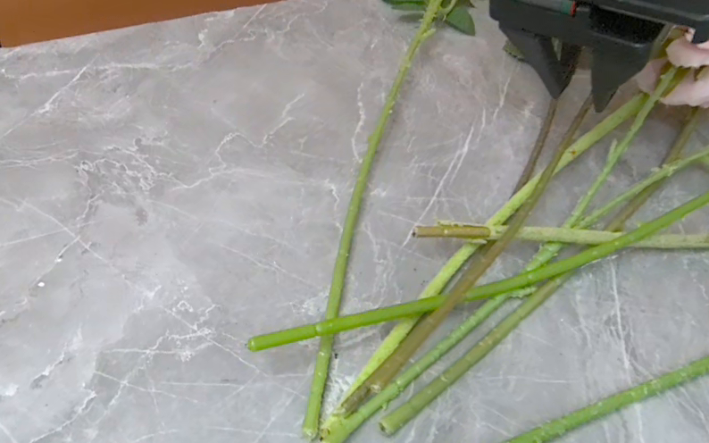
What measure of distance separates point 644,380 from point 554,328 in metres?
0.039

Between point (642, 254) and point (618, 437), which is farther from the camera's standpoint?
point (642, 254)

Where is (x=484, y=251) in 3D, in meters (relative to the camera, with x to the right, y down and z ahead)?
(0.062, 0.015, 0.328)

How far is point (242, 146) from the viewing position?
0.366m

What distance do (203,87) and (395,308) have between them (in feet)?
0.714

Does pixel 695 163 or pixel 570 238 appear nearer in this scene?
pixel 570 238

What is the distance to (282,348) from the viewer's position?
0.877 feet

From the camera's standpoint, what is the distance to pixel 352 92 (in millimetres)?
422

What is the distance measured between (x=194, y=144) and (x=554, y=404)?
0.764 ft

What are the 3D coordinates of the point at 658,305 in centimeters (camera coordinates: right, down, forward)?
(13.8, 3.8, 32.2)

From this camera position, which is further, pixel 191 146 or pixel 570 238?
pixel 191 146

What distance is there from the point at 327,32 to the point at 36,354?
0.326 m

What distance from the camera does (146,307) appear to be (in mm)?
270

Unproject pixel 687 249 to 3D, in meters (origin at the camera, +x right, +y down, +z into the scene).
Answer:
(0.165, 0.015, 0.356)

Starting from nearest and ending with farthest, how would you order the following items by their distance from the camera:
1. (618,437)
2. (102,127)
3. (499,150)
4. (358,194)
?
(618,437), (358,194), (102,127), (499,150)

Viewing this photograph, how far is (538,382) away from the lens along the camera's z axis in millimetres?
278

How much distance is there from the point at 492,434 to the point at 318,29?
328 millimetres

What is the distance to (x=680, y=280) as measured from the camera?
33.8cm

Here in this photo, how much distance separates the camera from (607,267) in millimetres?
337

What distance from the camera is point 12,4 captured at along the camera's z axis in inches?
18.23

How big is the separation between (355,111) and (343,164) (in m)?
0.056

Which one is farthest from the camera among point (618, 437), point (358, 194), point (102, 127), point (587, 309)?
point (102, 127)

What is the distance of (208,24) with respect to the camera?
1.538 feet
